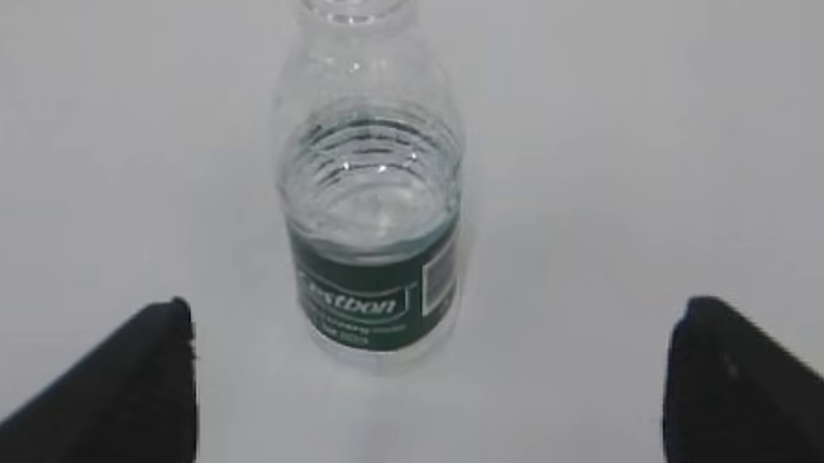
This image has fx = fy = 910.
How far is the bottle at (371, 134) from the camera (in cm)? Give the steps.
Actual size ~ 5.7 cm
Edges: (274, 134), (461, 134)
Size in pixels = 461 - 274 = 187 px
Distance from the camera = focal length * actual size / size in pixels = 910 * 5.7 / 187 = 27.7 cm
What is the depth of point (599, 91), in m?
0.43
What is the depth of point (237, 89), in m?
0.43
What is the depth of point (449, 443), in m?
0.32
